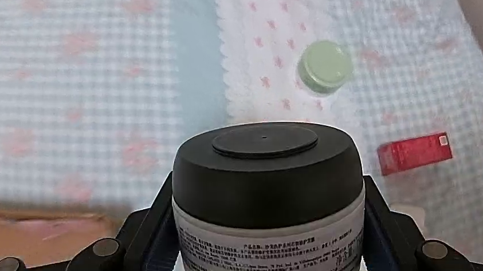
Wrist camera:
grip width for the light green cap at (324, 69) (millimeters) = 77
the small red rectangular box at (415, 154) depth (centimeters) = 45.4
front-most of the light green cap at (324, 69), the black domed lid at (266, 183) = black domed lid
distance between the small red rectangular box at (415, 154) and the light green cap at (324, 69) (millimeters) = 172
